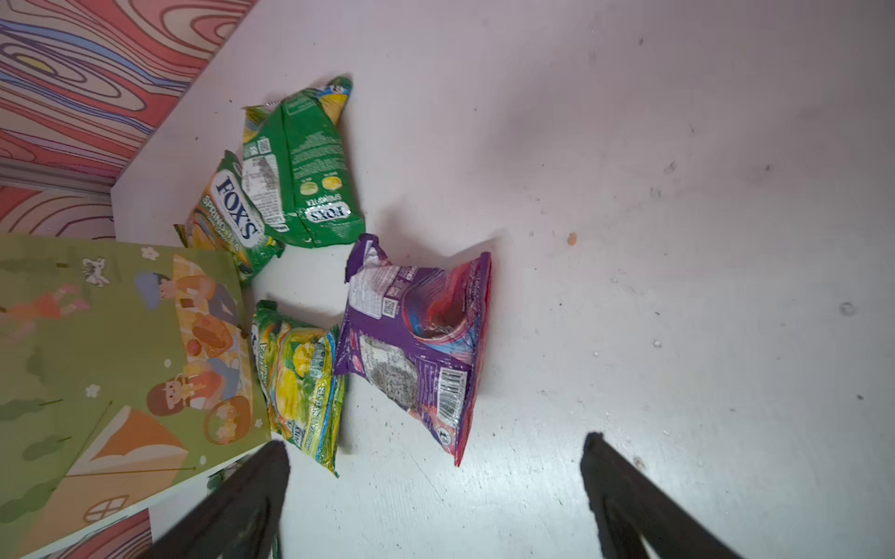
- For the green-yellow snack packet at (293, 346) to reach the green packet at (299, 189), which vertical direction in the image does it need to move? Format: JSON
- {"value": "up"}
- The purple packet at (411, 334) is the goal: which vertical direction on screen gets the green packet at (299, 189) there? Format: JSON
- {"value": "down"}
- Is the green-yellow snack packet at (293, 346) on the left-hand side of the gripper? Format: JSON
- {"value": true}
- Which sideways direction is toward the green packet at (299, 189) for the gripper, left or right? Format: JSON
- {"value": "left"}
